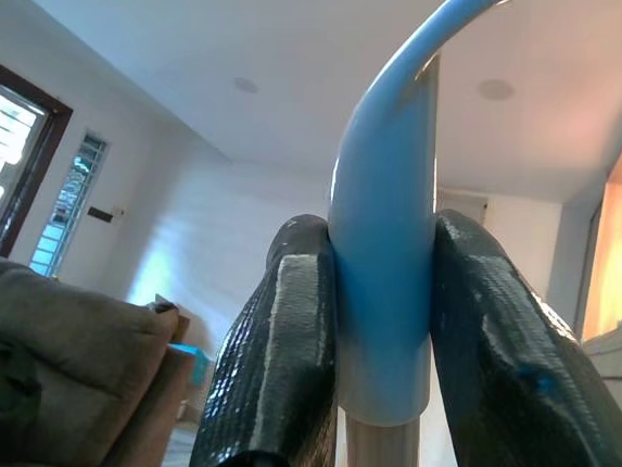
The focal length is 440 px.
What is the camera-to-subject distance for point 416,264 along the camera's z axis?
0.267ft

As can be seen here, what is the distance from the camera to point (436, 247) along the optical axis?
8.0cm

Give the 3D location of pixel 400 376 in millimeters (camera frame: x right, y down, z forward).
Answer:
(19, 30, 92)

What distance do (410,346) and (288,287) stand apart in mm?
37

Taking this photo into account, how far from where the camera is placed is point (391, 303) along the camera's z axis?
0.084 metres

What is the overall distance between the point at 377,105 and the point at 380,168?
11 mm

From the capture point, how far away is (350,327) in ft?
0.293

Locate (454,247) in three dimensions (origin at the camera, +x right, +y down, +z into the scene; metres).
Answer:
(0.024, 0.002, 0.073)

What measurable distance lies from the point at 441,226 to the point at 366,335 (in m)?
0.027

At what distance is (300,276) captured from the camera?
6.8 centimetres

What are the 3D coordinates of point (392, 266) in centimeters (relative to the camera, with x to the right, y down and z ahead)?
(1.5, 0.6, 8.1)

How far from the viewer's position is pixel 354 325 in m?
0.089

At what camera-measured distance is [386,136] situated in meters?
0.075

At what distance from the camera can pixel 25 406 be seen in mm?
931

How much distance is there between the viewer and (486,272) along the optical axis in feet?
0.216
